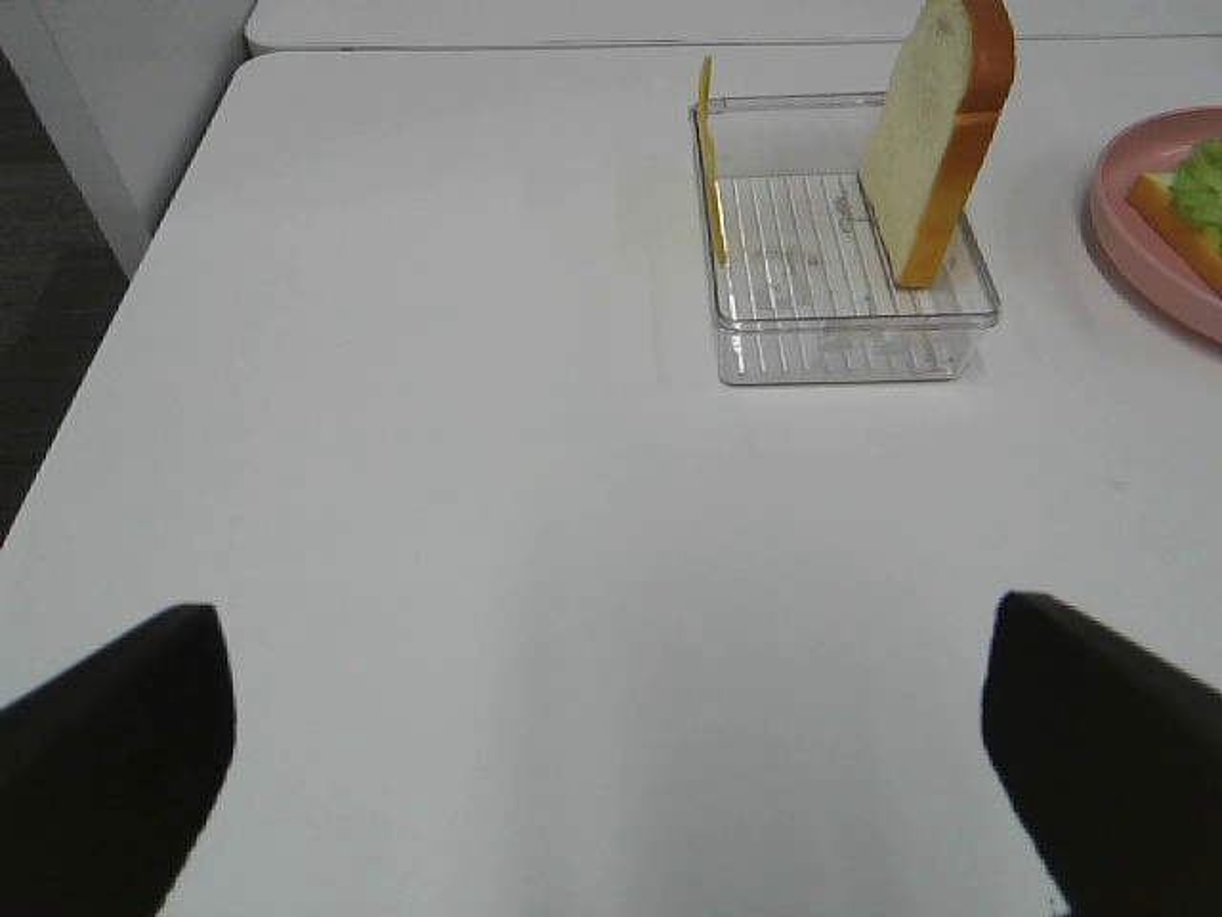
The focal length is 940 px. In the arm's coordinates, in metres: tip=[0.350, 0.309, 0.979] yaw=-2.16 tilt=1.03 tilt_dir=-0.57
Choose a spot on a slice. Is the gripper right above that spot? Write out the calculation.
Slice: pixel (951, 75)
Spot straight below the gripper: below the picture
Gap right in the picture ≈ 0.162 m
Gap up in the picture ≈ 0.355 m
Picture right, in the arm's axes = (cos(yaw), sin(yaw)) = (cos(-2.16), sin(-2.16)) = (-0.556, -0.831)
Picture up, in the arm's axes = (-sin(yaw), cos(yaw)) = (0.831, -0.556)
Move = gap right × picture right + gap up × picture up = 0.162 × (-0.556, -0.831) + 0.355 × (0.831, -0.556) = (0.205, -0.332) m
Goal = tip + move = (0.350, 0.309) + (0.205, -0.332) = (0.555, -0.023) m
Length of the move = √(0.205² + (-0.332)²) = 0.390 m
Lined up (within 0.02 m)? 0.390 ≥ 0.02, so no
